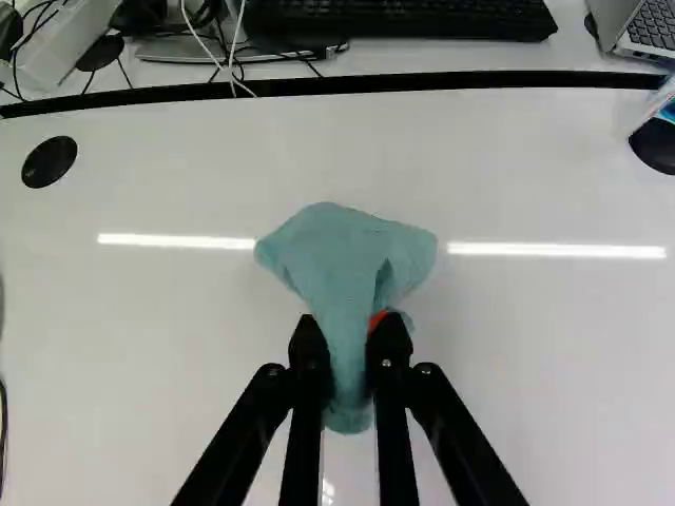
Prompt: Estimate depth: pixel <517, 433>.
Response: ~8.6 inches

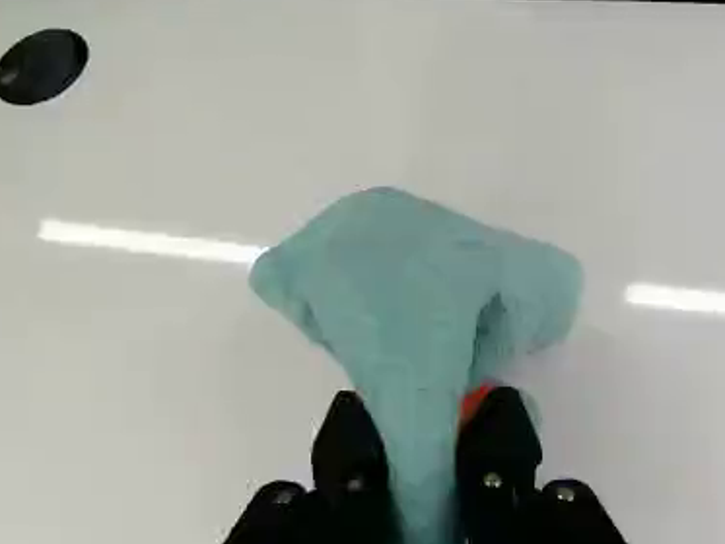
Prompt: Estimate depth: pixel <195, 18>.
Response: ~18.2 inches

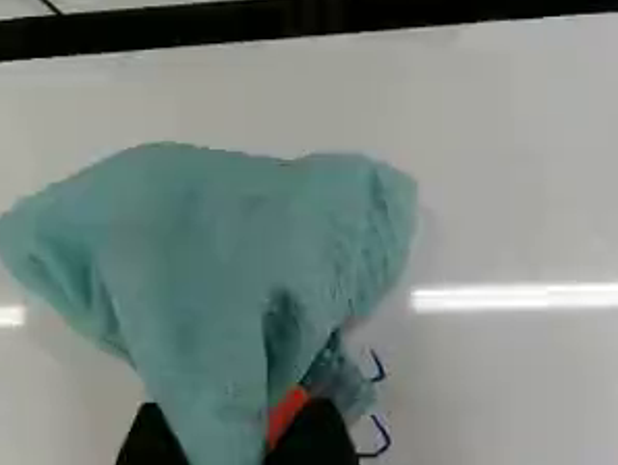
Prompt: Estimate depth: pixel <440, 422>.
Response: ~8.1 inches

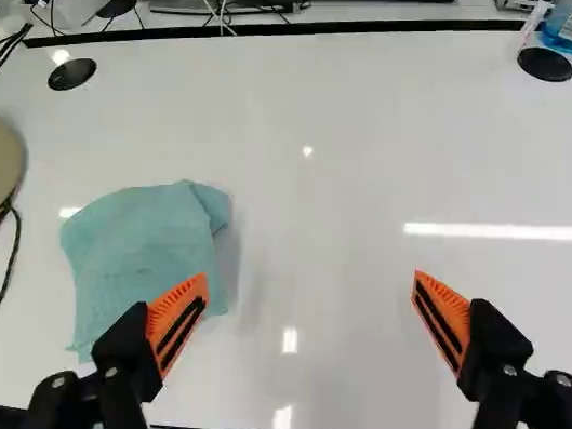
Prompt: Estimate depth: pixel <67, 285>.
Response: ~12.2 inches

